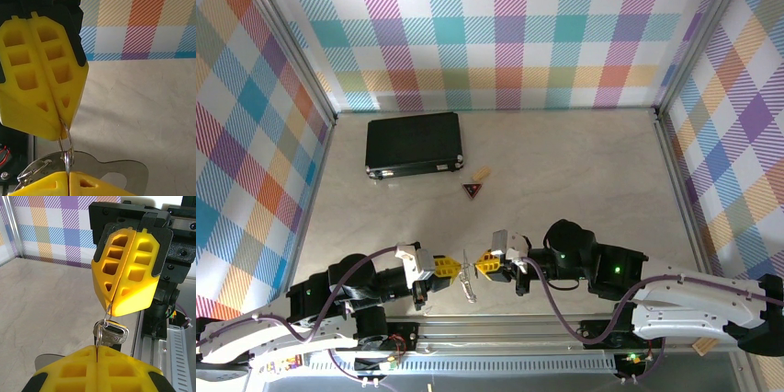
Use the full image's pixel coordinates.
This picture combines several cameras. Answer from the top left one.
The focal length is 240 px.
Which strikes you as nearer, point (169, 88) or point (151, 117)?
point (151, 117)

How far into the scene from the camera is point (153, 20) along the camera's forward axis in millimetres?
710

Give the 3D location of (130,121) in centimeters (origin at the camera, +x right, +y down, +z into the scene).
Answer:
(6.7, 5.0, 52.9)

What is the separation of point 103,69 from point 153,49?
0.674 ft

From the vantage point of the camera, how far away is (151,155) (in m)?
0.470

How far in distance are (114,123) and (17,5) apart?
16.01 inches

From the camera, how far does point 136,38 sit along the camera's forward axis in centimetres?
74.0

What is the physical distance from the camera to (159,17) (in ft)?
2.323

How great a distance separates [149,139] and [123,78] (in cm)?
19.9

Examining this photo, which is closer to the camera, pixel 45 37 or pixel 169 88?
pixel 45 37

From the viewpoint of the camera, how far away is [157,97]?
1.963 ft

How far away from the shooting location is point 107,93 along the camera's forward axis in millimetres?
589

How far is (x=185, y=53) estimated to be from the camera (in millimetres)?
815

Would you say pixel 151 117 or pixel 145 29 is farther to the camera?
pixel 145 29

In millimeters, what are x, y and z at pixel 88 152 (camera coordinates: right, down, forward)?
(-19, 101, 457)

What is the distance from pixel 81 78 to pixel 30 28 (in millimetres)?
39

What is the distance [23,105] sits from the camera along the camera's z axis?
0.110 m
